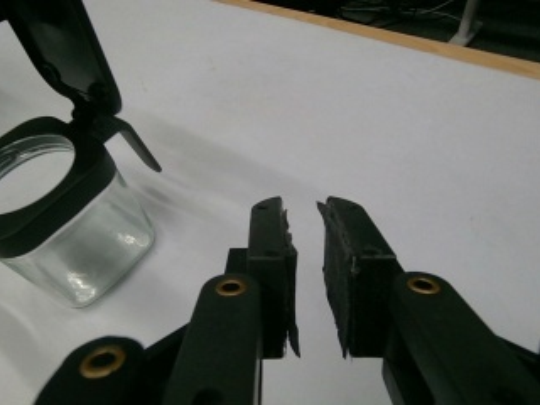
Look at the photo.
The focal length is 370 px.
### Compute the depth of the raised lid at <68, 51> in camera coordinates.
About 7.3 inches.

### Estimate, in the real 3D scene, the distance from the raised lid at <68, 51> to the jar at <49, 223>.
About 3.4 inches.

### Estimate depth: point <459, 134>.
About 11.2 inches.

